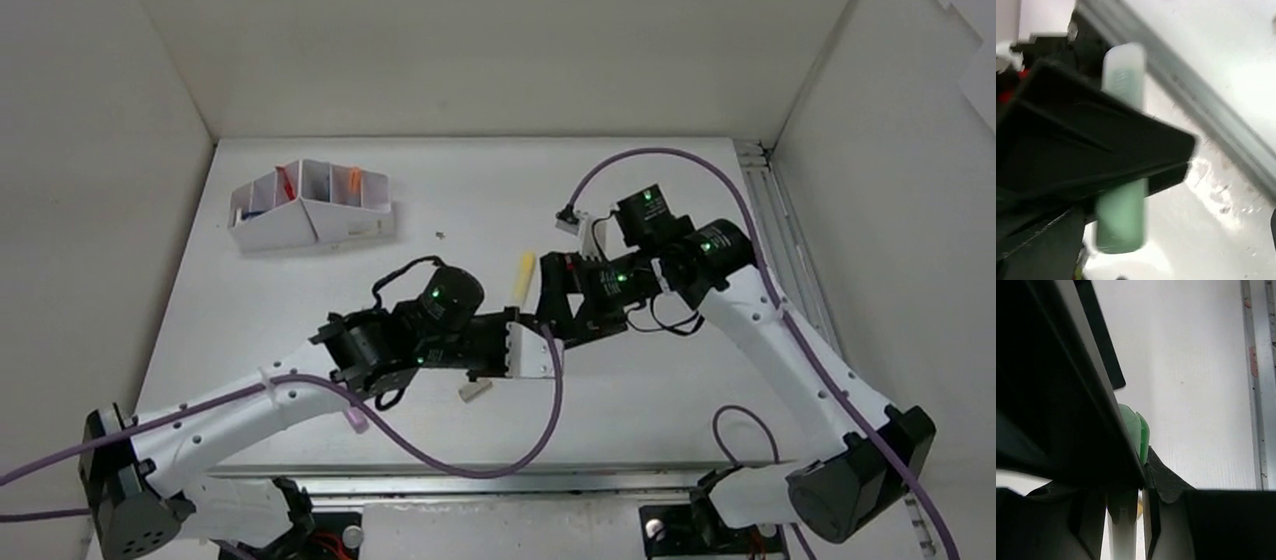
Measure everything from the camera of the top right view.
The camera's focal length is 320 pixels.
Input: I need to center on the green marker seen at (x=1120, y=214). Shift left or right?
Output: left
